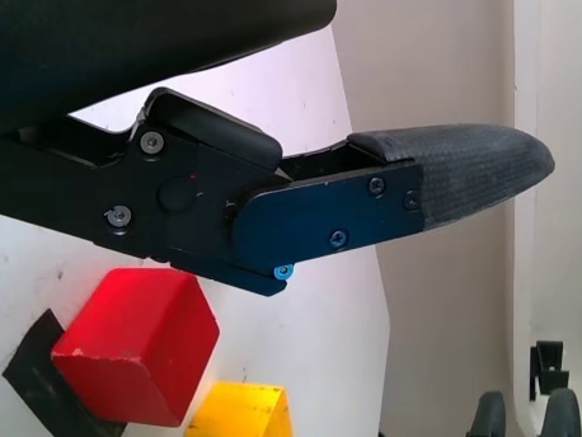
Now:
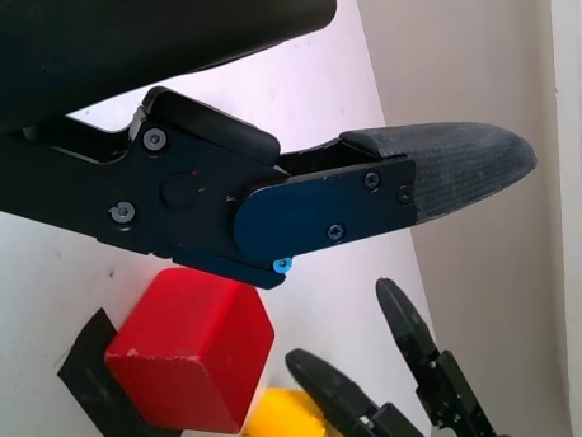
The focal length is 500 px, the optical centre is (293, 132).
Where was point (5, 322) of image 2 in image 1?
out of view
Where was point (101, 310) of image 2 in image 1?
[48, 311]
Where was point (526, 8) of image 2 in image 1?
[489, 8]
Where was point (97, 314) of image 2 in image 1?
[44, 315]
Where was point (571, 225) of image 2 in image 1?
[520, 220]
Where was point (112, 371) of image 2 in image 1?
[58, 369]
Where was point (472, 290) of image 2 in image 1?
[427, 276]
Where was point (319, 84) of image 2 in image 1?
[282, 79]
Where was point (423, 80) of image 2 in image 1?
[388, 74]
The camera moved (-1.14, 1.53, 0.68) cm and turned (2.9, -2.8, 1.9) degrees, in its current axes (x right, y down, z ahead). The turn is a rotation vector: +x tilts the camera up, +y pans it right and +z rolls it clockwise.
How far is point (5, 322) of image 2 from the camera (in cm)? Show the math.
Match in image 1: out of view, so can't triangulate
Depth by eye ≈ 15.6 cm
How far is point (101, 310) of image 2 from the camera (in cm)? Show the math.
Match in image 1: (48, 311)
Lens distortion: small
Without the rotation = (48, 311) rotated by (-2.9, 2.8, -1.9) degrees = (80, 343)
Parallax in y = 343 - 310 = 33 px
Pixels from centre = 343 - 132 = 211 px
Depth = (focal length * move down - pixels from centre * move ahead) / parallax = (500 * 1.53 - 211 * 0.68) / 33 = (765 - 143.48) / 33 = 621.52 / 33 = 18.8 cm
